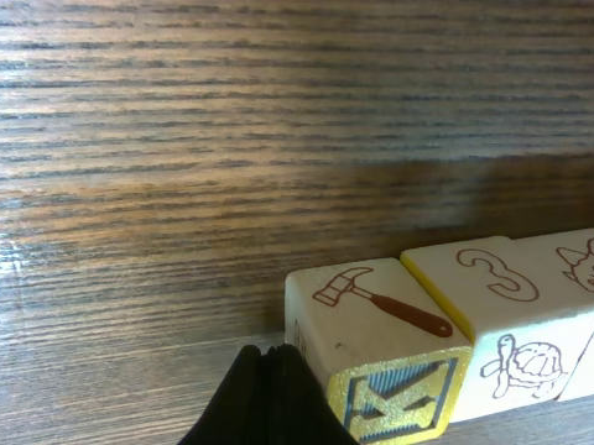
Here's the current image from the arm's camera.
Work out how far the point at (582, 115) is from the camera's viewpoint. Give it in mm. 98 mm
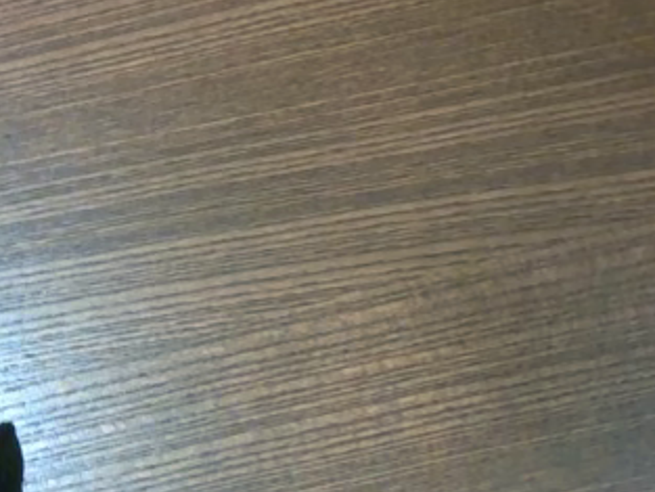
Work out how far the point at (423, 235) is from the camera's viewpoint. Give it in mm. 199 mm
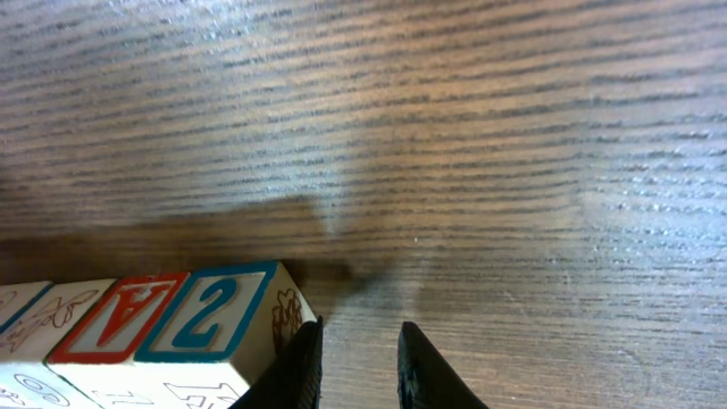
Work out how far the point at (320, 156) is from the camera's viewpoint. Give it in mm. 74 mm
